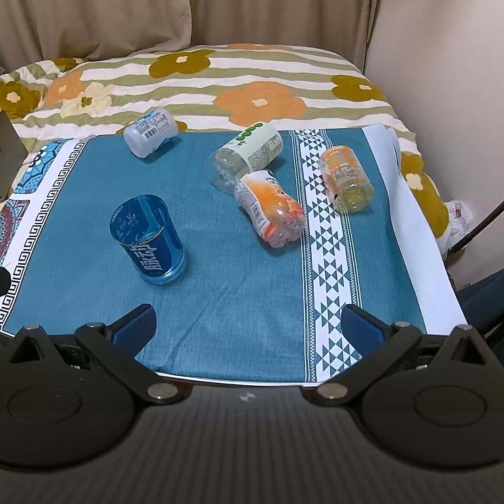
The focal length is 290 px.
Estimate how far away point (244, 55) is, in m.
1.04
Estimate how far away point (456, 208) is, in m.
0.71
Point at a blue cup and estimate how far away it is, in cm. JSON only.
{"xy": [141, 226], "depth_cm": 32.4}
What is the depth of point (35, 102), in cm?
97.9
